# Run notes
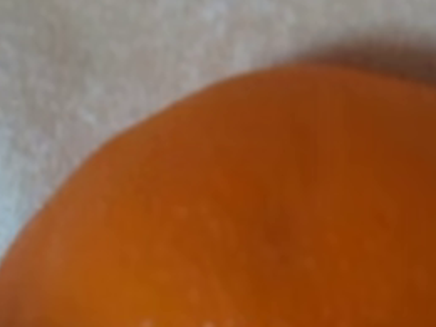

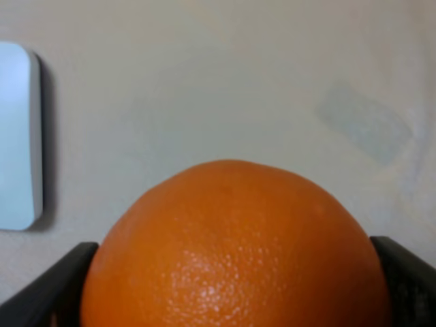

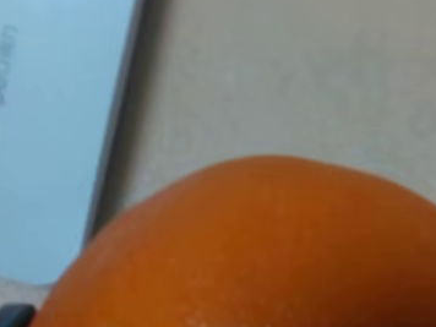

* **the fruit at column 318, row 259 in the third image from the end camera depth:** 80 millimetres
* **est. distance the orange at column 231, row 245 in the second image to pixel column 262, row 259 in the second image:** 6 millimetres
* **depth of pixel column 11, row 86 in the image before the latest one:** 294 millimetres
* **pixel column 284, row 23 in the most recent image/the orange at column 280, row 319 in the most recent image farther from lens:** pixel column 284, row 23 in the most recent image
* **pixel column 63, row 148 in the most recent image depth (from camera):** 218 millimetres
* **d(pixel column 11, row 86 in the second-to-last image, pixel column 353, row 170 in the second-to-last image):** 250 millimetres
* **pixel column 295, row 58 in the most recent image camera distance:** 231 millimetres
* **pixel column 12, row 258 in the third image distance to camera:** 229 millimetres
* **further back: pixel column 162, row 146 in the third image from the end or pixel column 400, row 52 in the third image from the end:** pixel column 400, row 52 in the third image from the end
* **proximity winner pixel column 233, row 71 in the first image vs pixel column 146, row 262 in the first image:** pixel column 146, row 262 in the first image
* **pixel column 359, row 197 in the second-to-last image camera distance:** 306 millimetres
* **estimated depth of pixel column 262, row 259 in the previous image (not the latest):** 81 millimetres
